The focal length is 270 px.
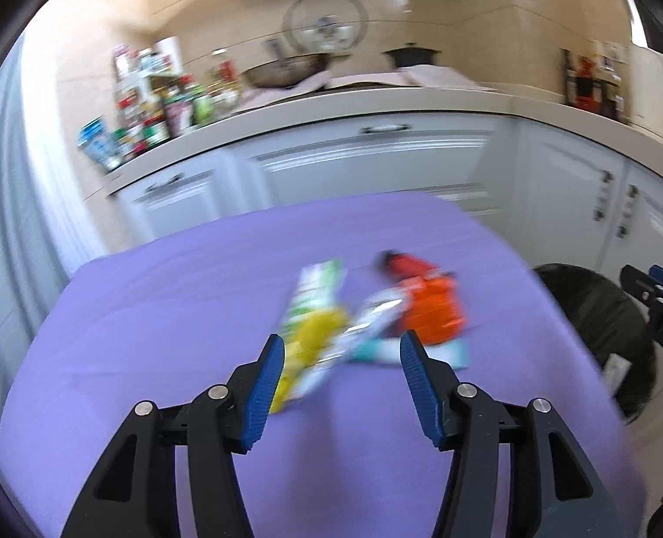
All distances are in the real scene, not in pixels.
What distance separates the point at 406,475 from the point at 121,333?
1.066ft

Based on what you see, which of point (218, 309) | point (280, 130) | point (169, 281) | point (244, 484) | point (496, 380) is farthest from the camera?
point (280, 130)

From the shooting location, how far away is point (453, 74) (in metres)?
0.64

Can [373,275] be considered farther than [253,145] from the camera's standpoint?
No

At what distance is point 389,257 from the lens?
0.803 feet

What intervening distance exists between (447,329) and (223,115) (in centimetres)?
80.6

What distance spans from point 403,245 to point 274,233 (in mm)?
172

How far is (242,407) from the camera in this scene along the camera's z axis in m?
0.07

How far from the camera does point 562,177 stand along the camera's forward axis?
0.45 metres

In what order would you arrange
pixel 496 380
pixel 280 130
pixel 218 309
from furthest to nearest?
1. pixel 280 130
2. pixel 218 309
3. pixel 496 380

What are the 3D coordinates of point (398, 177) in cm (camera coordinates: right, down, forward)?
(17.6, -24.4, 66.8)

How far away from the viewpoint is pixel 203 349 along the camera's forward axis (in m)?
0.21

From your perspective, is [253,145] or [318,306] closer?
[318,306]

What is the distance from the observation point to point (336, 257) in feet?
0.95

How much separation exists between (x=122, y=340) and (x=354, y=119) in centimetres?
62.6

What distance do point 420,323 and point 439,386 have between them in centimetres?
9.6

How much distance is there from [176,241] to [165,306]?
172 millimetres

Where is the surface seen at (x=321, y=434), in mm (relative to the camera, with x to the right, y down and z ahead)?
(-7, 101, 141)

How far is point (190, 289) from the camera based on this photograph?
0.948ft

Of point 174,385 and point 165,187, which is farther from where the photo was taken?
point 165,187

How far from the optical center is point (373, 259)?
27.6cm

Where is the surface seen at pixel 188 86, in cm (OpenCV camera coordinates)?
(-54.0, -67.9, 71.6)

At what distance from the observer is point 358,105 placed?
0.54 meters
